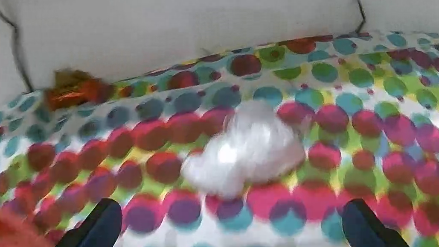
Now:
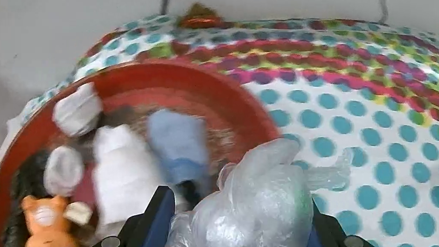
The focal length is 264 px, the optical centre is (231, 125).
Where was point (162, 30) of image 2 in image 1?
[22, 127]
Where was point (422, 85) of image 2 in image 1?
[438, 165]
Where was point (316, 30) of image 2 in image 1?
[244, 76]
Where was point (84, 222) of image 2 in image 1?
out of view
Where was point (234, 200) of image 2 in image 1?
out of view
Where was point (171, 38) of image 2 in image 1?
[29, 143]
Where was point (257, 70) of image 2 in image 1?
[135, 201]
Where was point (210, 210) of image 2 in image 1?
out of view
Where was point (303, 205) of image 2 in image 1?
out of view
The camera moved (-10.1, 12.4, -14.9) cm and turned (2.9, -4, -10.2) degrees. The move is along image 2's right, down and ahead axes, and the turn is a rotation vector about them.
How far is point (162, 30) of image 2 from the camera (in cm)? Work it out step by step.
Match in image 1: (22, 127)
Lens distortion: too large to triangulate
Estimated depth ≈ 38.2 cm
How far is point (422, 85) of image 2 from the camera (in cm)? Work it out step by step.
Match in image 1: (438, 165)
Lens distortion: too large to triangulate
Estimated depth ≈ 29.3 cm
